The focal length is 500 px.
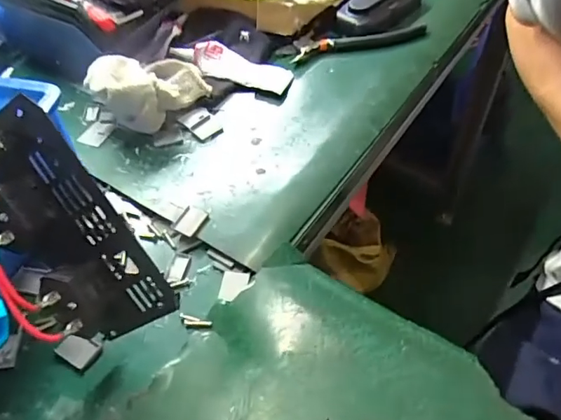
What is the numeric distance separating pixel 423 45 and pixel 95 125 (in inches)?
12.58

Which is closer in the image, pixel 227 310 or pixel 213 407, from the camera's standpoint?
pixel 213 407

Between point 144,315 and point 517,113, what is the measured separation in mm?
1088

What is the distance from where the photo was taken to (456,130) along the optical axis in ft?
3.75

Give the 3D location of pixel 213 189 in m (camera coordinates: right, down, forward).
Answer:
(-0.051, -0.016, 0.383)

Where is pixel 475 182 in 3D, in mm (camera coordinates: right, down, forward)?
(477, -68, 1225)

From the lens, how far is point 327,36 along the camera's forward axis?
1.635 feet

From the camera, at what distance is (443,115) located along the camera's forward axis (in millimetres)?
1123

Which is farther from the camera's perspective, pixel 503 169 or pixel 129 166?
pixel 503 169

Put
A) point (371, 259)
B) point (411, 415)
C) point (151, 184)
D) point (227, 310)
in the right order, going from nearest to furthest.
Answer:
point (411, 415) < point (227, 310) < point (151, 184) < point (371, 259)

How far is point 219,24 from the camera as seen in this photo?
1.701 ft

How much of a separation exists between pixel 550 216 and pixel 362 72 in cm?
97.6

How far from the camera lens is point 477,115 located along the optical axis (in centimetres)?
112.8

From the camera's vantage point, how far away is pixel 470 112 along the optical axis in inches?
43.91

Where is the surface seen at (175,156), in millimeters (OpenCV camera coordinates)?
(-86, -44, 409)

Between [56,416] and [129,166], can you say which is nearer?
[56,416]

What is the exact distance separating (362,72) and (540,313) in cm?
28.7

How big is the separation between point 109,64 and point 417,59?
278 mm

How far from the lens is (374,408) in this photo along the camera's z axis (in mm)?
279

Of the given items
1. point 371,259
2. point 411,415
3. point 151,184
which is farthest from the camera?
point 371,259

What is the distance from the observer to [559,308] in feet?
1.46

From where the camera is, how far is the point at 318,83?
46.5 centimetres

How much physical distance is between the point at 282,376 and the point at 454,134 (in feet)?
3.22
